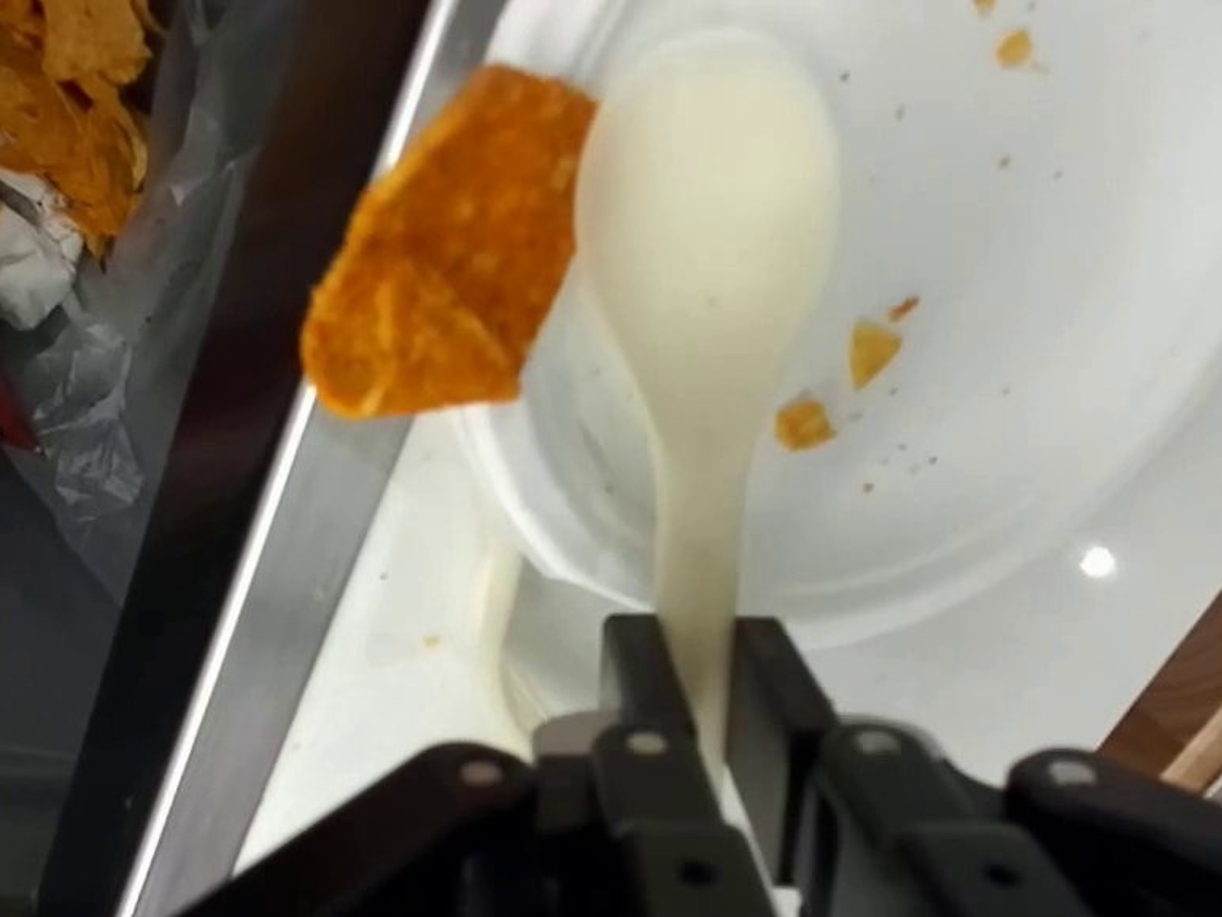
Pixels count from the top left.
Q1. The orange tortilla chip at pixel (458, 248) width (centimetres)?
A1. My estimate is 3.1 centimetres.

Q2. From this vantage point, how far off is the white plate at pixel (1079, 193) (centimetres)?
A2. That's 19.4 centimetres.

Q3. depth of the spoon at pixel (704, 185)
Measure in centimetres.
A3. The depth is 16.4 centimetres.

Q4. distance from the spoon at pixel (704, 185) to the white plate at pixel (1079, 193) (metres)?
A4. The distance is about 0.075 metres.

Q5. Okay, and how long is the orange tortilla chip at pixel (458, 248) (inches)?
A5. Maybe 2.0 inches.

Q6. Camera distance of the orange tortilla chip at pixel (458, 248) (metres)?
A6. Approximately 0.165 metres.

